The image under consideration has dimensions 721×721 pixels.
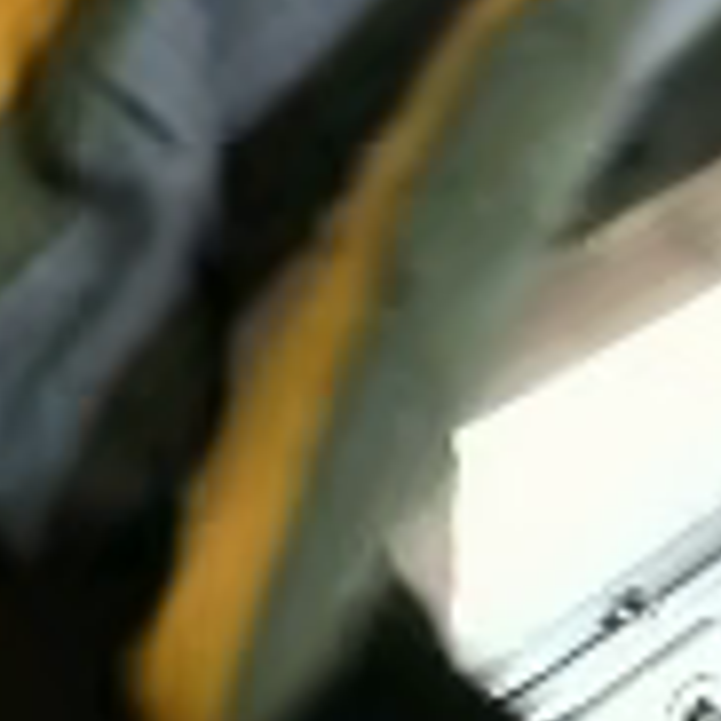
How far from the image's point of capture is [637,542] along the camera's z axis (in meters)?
0.41

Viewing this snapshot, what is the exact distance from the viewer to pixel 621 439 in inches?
15.83

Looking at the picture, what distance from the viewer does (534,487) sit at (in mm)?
392

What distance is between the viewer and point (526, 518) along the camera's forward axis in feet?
1.29

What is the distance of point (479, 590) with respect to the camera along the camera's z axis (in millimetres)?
392

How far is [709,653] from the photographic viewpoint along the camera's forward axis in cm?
41.6

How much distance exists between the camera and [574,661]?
0.40 meters
